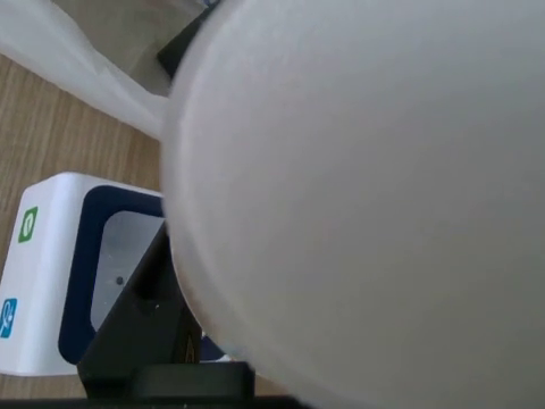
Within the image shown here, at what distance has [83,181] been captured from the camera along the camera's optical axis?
175 millimetres

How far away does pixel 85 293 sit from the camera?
172 mm

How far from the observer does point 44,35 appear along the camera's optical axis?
202 mm

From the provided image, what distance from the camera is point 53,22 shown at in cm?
20.4

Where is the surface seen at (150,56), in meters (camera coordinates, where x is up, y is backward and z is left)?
(0.120, -0.295, 0.098)

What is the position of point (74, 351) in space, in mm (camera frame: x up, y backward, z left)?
(-66, -163, 89)

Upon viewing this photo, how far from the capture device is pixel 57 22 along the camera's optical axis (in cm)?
20.4

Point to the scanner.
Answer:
[64,283]

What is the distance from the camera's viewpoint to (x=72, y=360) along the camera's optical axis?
0.528ft

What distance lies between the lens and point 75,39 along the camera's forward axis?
20.9 centimetres

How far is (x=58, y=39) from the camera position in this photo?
20.5cm
